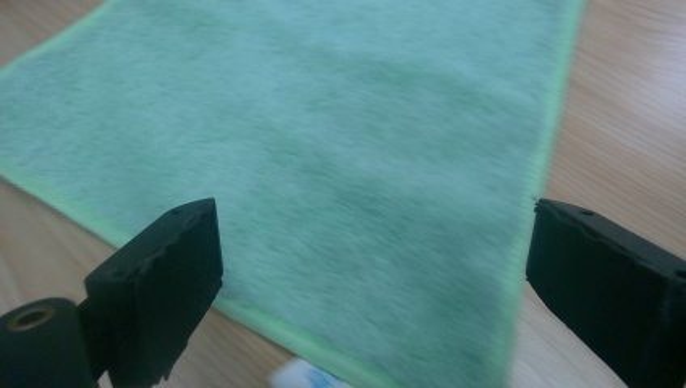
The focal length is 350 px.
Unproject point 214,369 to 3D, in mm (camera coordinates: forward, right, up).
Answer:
(117, -43, -59)

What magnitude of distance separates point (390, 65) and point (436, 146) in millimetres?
52

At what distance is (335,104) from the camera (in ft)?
0.543

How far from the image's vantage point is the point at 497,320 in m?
0.119

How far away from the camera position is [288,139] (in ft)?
0.517

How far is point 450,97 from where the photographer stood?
164 millimetres

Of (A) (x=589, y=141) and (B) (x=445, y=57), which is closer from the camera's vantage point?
(A) (x=589, y=141)

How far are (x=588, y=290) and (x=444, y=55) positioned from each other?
13.7 centimetres

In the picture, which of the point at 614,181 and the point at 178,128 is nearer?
the point at 614,181

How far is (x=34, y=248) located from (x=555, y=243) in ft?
0.603

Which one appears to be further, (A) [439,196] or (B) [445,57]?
(B) [445,57]

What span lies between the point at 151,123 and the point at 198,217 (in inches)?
4.34

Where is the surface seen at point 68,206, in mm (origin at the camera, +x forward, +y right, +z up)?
(148, -116, -5)

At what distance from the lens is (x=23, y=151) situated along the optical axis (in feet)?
0.537

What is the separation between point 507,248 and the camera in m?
0.130

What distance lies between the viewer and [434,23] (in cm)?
18.8

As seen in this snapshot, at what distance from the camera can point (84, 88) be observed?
181 mm
